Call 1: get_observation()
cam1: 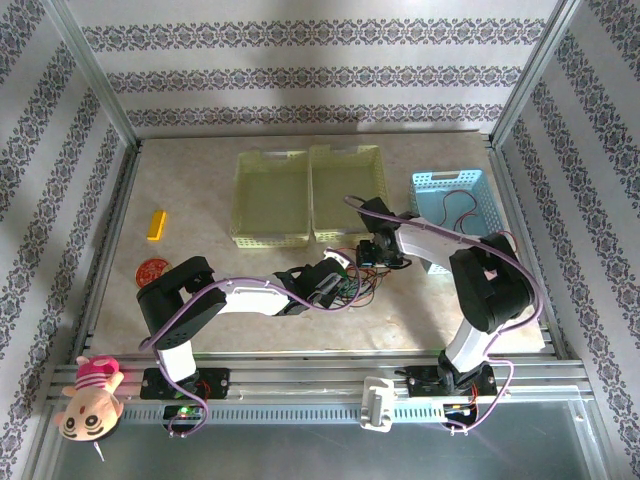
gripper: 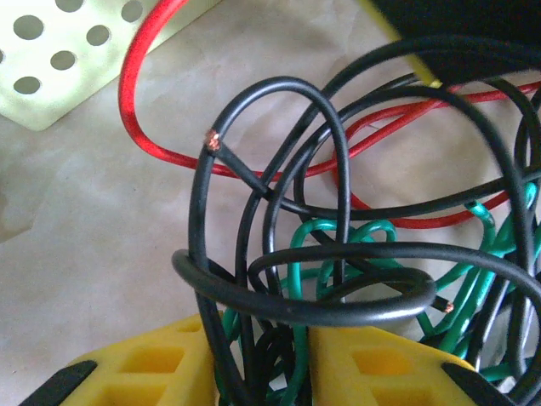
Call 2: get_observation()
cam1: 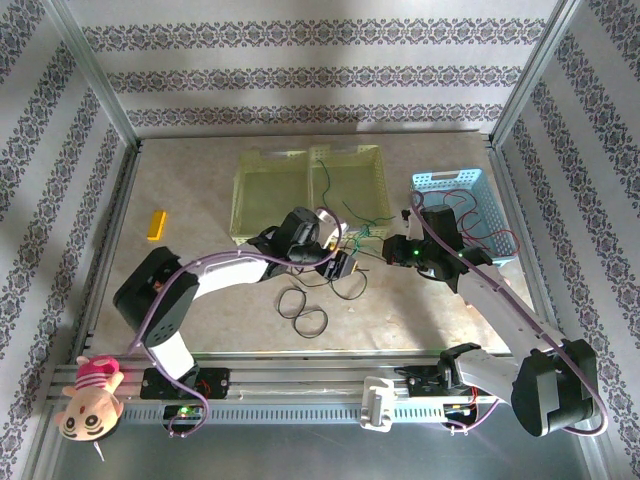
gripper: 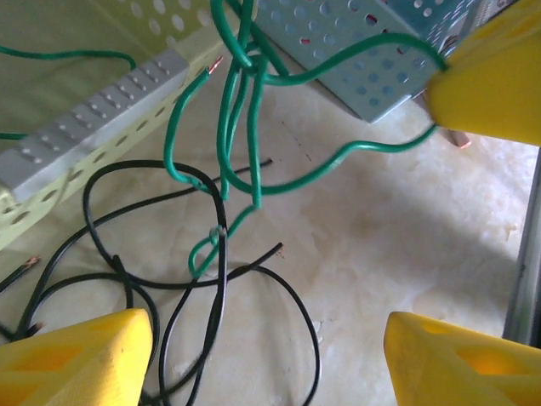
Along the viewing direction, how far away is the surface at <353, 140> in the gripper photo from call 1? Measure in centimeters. 11.9 cm
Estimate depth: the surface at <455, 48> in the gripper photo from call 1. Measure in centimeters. 6.8 cm
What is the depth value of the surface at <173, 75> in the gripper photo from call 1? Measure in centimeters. 13.4 cm
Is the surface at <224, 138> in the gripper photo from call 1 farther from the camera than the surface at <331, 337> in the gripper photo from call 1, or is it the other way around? The surface at <224, 138> in the gripper photo from call 1
